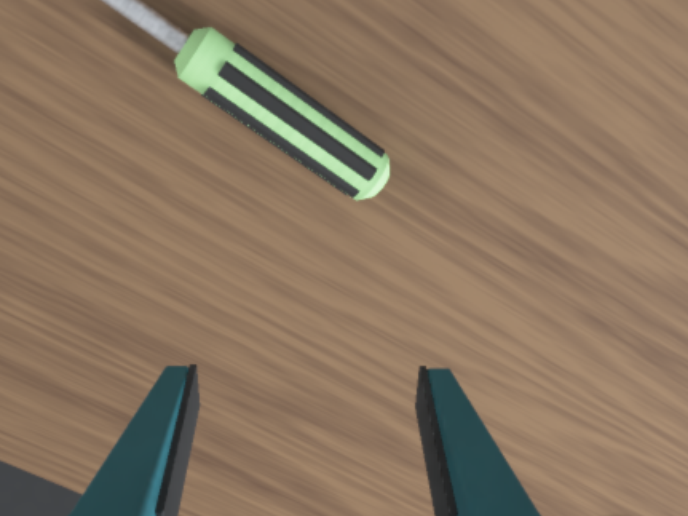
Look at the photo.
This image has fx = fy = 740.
- Depth to the screwdriver seen at <222, 72>, please. I need it in mm. A rough figure will do. Number only.
= 176
- hey which is further back, the spot at pixel <307, 15> or the spot at pixel <374, 267>
= spot at pixel <374, 267>
- Please tell me the depth of the spot at pixel <583, 258> as seen from the camera. I need it in mm. A rough figure will do. Number only.
= 224
- Am I right that the spot at pixel <462, 5> is closer to the camera than the spot at pixel <616, 373>, or not? Write 1 for yes and 0 for no.
= 1
- Give the depth of the spot at pixel <583, 315> relative to the camera. I need it in mm. A rough figure will do. Number only.
= 235
